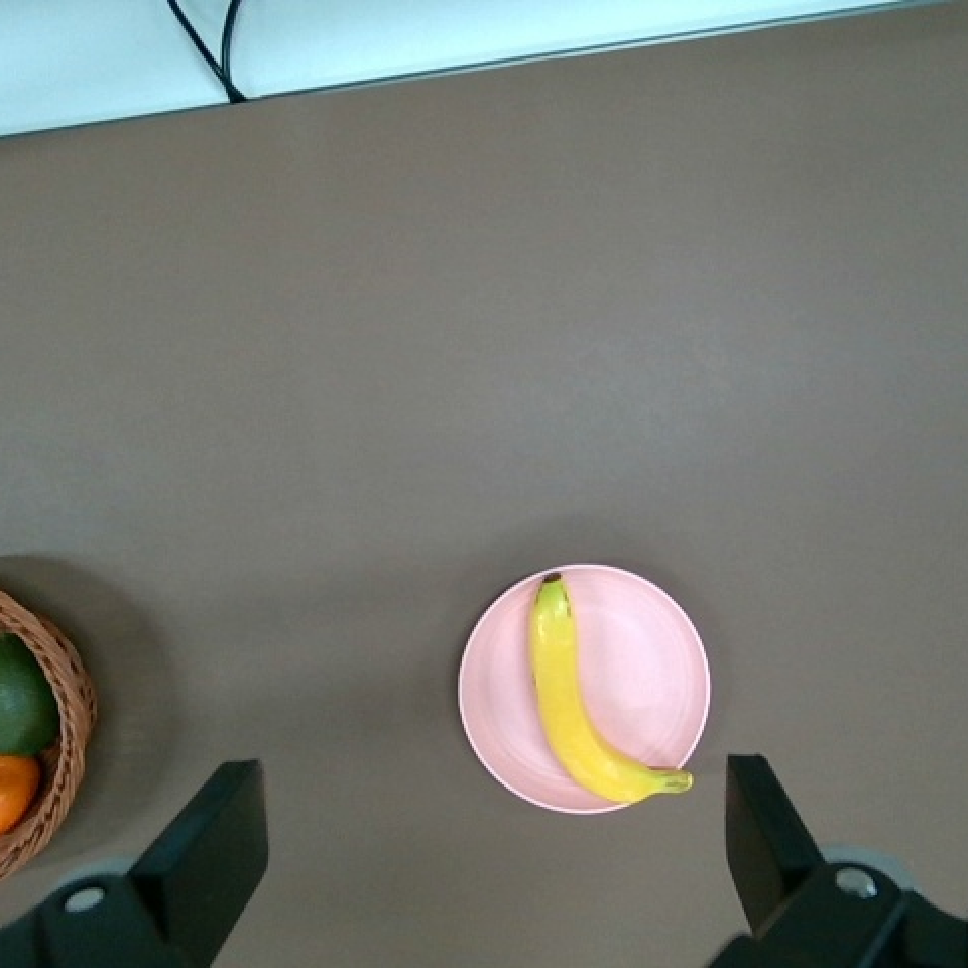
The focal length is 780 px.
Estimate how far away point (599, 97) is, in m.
0.620
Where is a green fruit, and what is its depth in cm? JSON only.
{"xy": [7, 696], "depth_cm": 55.1}
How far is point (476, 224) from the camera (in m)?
0.620
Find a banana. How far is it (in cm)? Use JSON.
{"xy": [597, 767], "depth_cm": 59.5}
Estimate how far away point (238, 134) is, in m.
0.617
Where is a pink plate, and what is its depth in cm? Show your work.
Pixel: (644, 664)
Endpoints: (460, 688), (708, 688)
Apparent size = 708 − 460 = 248 px
Real size ≈ 19.4 cm
Depth = focal length × real size ÷ apparent size = 780 × 19.4 ÷ 248 = 61.0 cm
